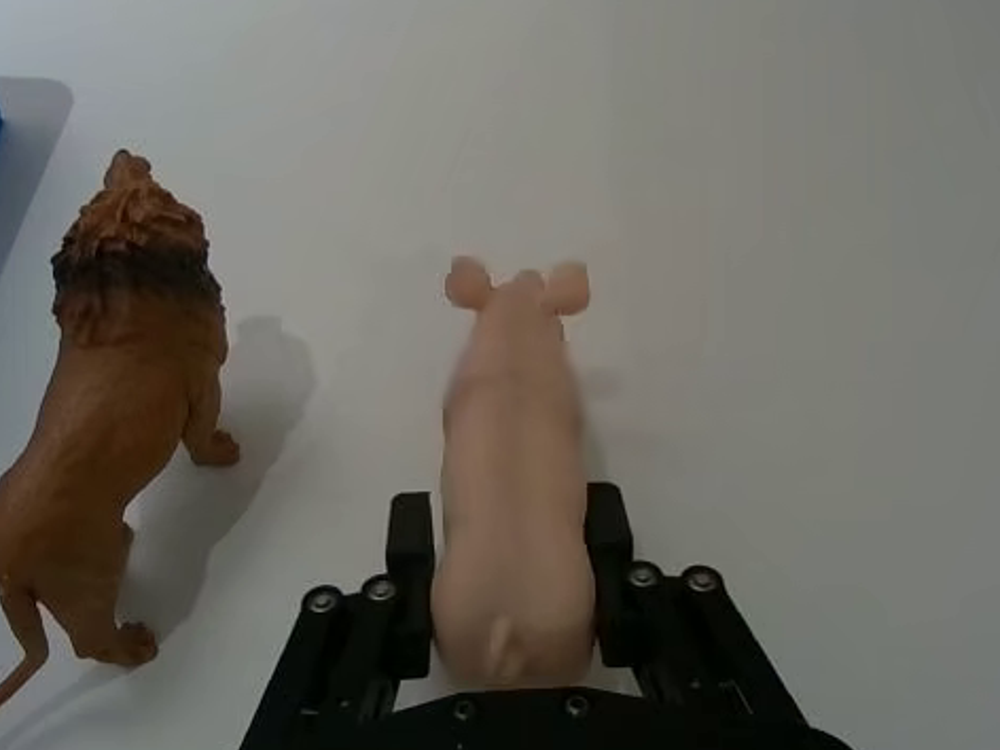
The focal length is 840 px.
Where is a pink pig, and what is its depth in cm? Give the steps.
Location: (511, 437)
Edge pixels: (441, 472), (585, 472)
Apparent size = 585 - 441 = 144 px
Real size: about 2.8 cm
Distance = focal length * real size / apparent size = 840 * 2.8 / 144 = 16.3 cm
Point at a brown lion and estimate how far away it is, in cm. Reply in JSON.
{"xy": [115, 414], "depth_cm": 16.2}
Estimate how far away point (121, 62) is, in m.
0.295
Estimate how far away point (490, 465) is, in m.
0.159
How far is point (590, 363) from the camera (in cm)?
21.9
